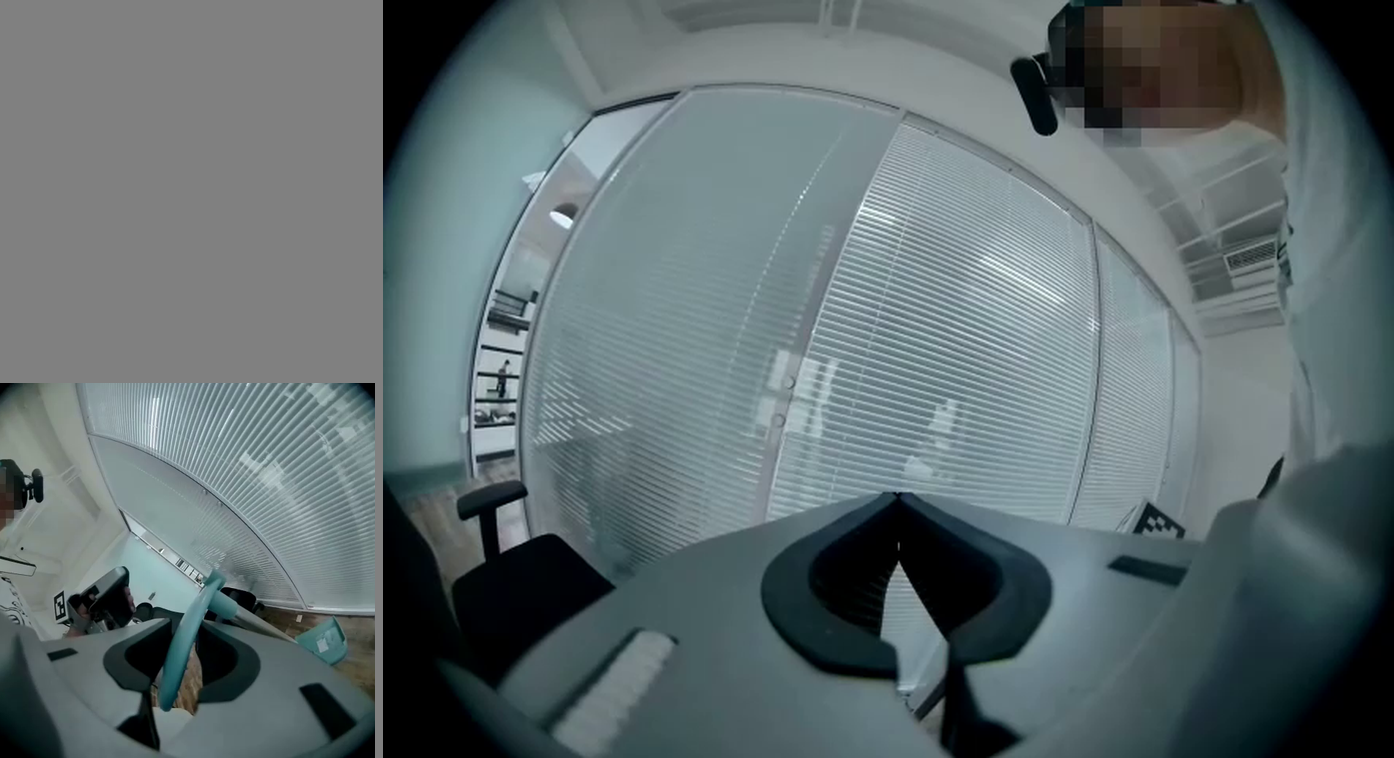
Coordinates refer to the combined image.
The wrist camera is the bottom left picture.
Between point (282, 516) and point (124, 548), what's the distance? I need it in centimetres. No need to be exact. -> 249 cm
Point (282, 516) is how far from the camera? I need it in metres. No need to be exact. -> 0.35 m
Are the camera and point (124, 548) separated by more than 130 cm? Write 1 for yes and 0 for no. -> 1
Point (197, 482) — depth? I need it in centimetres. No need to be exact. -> 47 cm
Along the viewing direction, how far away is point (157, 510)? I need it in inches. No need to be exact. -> 36 in
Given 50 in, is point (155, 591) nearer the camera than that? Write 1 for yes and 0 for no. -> 0
